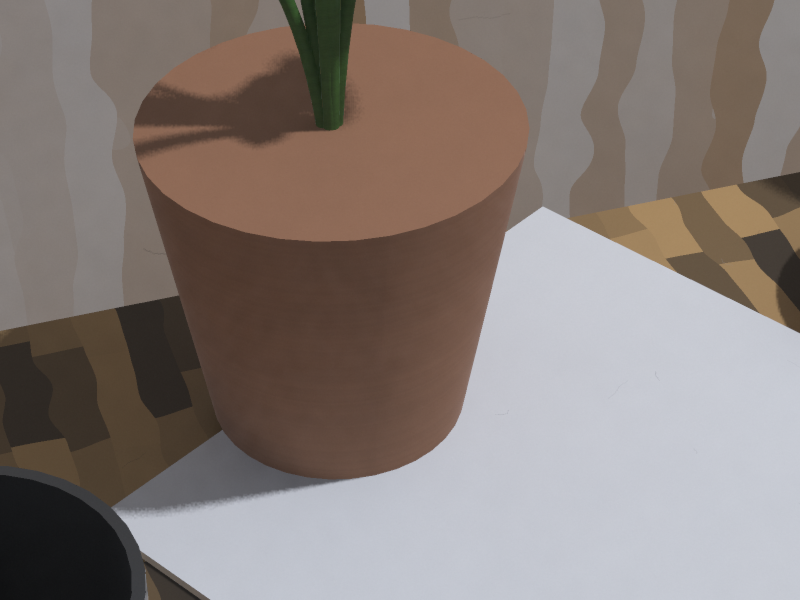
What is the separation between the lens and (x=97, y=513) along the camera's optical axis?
1.498 ft

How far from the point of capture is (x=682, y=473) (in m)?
0.611

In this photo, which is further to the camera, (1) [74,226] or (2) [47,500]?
(1) [74,226]

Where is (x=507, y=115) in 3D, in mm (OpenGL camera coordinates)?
(31, 53, -581)

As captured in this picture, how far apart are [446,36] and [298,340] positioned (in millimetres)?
306

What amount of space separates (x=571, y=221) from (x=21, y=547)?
0.951 ft

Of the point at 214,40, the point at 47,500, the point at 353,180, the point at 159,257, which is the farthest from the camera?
the point at 159,257

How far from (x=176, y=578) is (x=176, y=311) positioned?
0.409 feet

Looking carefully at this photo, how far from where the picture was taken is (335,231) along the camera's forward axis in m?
0.537

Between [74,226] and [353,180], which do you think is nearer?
[353,180]

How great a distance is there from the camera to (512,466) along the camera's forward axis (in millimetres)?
614

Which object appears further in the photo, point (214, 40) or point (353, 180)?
point (214, 40)

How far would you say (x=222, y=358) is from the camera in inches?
23.15

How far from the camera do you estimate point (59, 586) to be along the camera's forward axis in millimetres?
484

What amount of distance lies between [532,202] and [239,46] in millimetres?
319

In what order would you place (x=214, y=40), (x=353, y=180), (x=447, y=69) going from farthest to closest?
(x=214, y=40) → (x=447, y=69) → (x=353, y=180)

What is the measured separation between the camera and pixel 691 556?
584 mm

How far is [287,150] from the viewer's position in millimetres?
567

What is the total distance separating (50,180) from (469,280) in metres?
0.301

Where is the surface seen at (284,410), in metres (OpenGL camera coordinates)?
(-0.033, -0.032, -0.589)

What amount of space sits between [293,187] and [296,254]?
0.078 feet

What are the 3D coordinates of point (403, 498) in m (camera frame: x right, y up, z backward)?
(0.001, -0.059, -0.603)

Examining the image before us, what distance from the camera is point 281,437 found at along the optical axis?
600 mm
